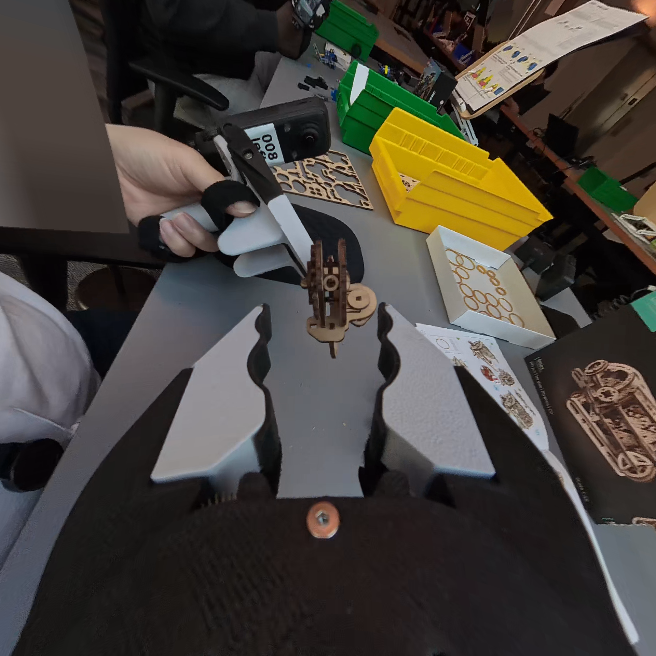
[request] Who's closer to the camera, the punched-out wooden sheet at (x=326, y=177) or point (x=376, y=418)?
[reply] point (x=376, y=418)
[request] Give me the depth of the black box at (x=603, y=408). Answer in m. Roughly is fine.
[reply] 0.30
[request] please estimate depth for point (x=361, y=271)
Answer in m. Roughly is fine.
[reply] 0.35
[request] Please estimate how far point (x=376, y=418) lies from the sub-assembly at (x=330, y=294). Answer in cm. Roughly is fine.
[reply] 8
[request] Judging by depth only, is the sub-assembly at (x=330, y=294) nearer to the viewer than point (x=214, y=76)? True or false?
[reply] True.
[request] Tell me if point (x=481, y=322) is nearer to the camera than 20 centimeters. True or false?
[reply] False.
